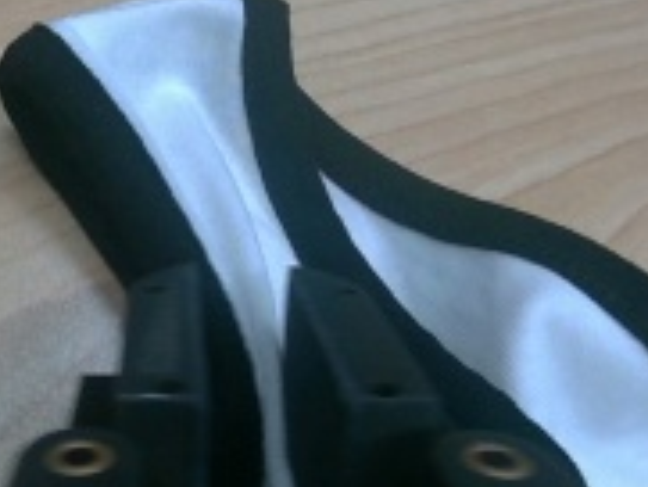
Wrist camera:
In this image, the depth of point (209, 299) is roughly 3.9 in.
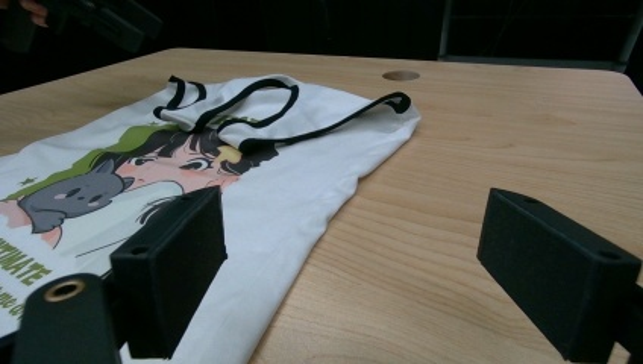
In this image, the depth of point (163, 294) is roughly 2.6 in.
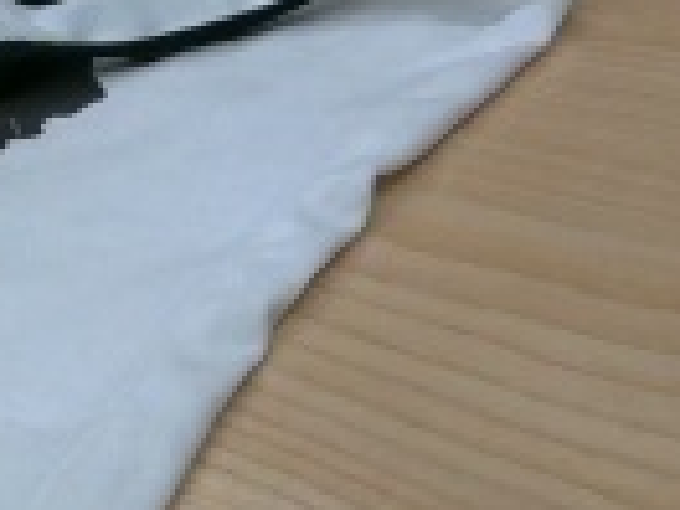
In this image, the depth of point (589, 404) is roughly 7.3 in.
